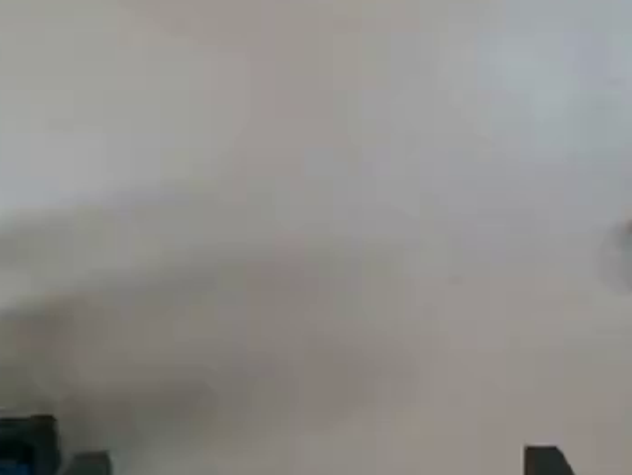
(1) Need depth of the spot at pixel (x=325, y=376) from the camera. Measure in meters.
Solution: 0.503 m
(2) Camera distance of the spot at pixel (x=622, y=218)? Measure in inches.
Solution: 18.6 in
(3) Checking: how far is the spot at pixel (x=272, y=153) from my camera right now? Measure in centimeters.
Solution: 49.3 cm
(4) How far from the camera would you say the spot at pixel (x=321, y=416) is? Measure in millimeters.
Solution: 506 mm
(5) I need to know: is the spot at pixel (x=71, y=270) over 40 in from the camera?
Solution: no
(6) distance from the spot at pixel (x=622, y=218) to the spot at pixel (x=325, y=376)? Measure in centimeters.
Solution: 23.7 cm
